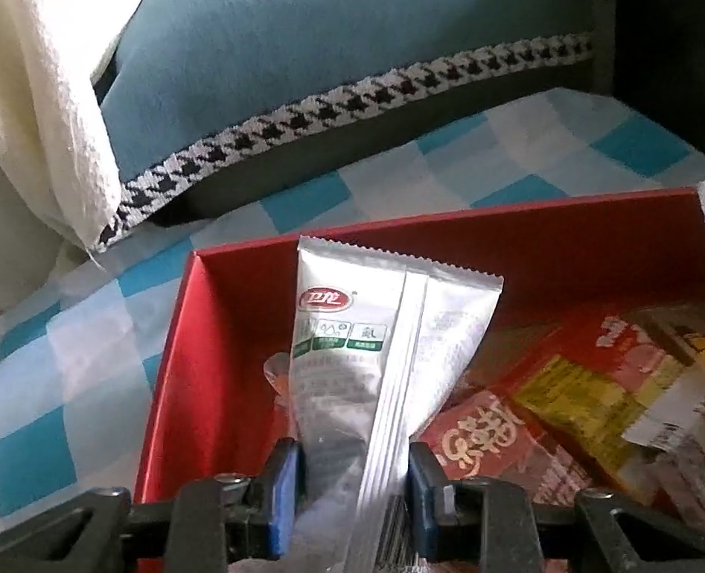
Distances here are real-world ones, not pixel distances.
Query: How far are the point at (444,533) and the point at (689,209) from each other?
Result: About 209 mm
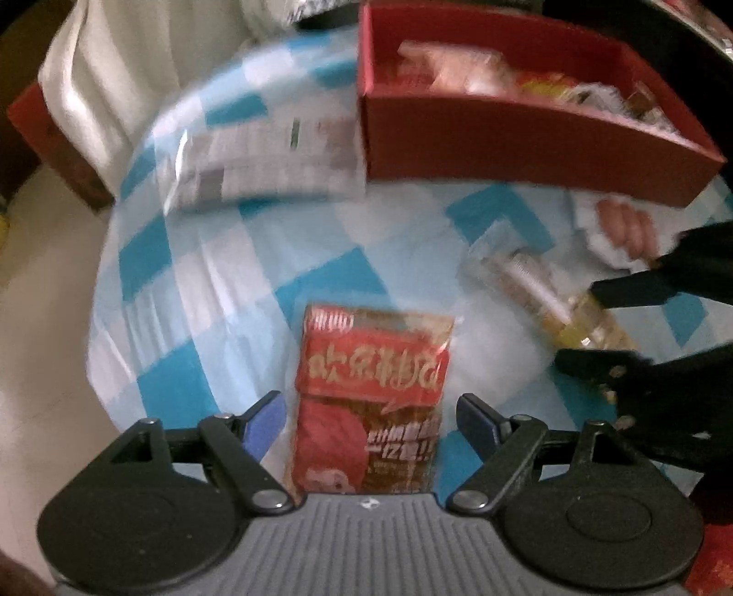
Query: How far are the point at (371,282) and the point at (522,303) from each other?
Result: About 89 mm
